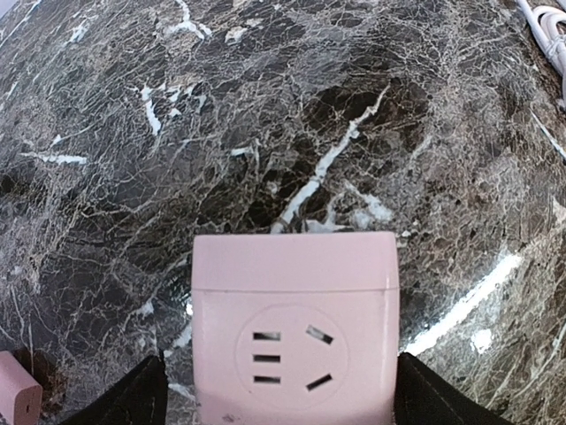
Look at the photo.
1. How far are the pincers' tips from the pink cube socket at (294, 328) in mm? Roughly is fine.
29 mm
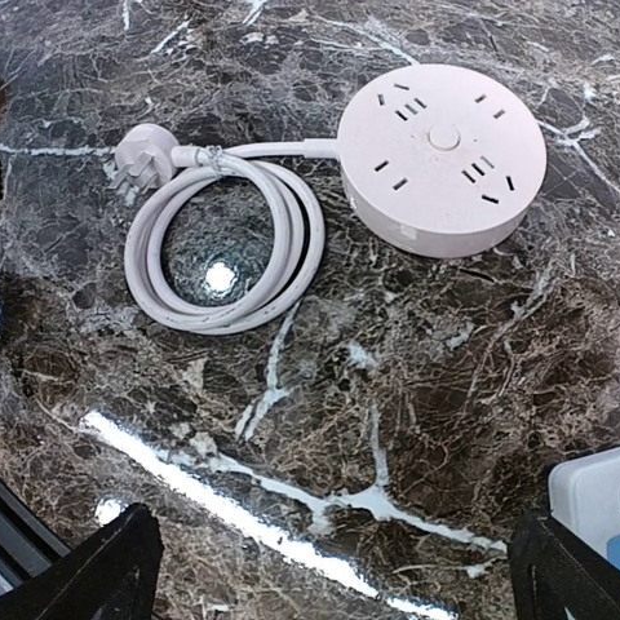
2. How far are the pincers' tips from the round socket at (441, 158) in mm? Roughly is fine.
162 mm
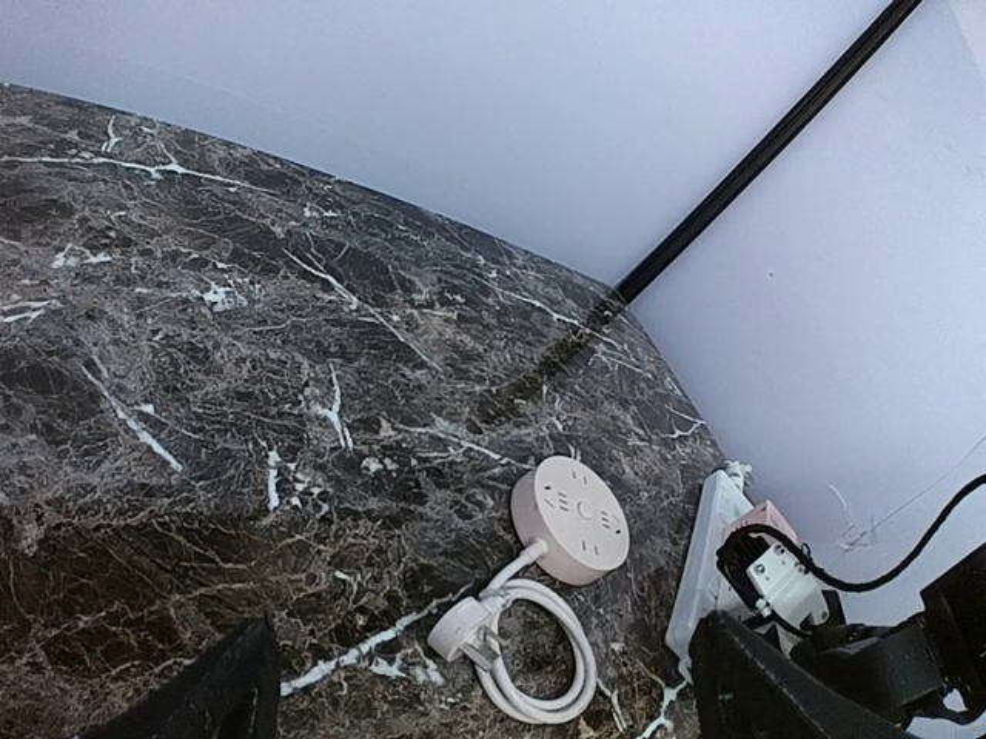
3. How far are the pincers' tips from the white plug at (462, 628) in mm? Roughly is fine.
176 mm
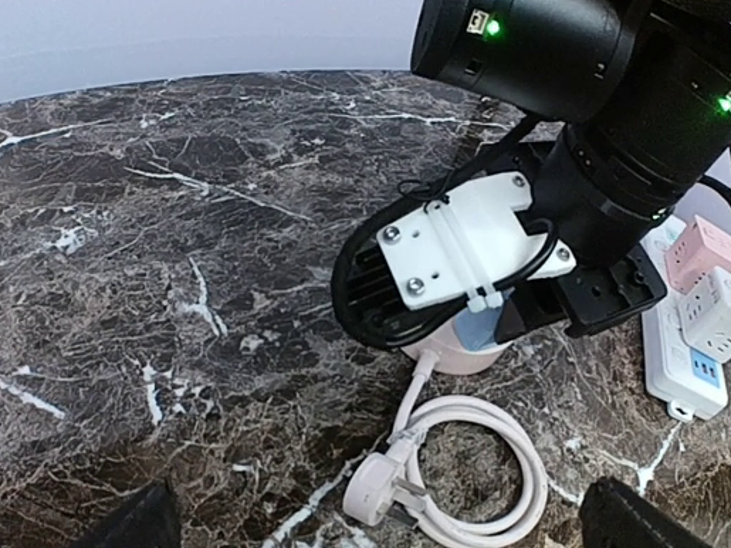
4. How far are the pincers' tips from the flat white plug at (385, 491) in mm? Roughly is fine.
134 mm
